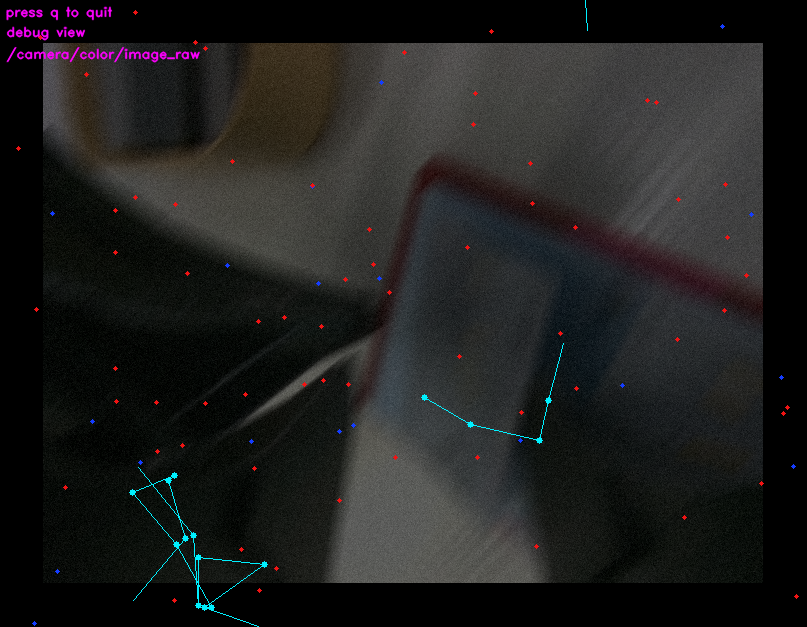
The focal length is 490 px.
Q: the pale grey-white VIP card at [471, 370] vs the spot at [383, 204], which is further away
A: The spot at [383, 204].
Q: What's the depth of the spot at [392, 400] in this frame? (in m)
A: Approx. 0.179 metres.
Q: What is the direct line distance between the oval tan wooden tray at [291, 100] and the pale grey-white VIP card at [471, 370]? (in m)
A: Approx. 0.118 metres.
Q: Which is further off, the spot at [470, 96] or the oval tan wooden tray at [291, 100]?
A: The oval tan wooden tray at [291, 100].
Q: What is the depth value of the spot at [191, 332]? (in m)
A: Approx. 0.148 metres.
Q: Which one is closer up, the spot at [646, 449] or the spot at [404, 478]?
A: The spot at [646, 449].
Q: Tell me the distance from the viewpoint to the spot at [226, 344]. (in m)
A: Approx. 0.160 metres.
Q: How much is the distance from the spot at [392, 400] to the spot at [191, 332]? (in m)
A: Approx. 0.071 metres.
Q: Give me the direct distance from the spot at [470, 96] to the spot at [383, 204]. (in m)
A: Approx. 0.052 metres.
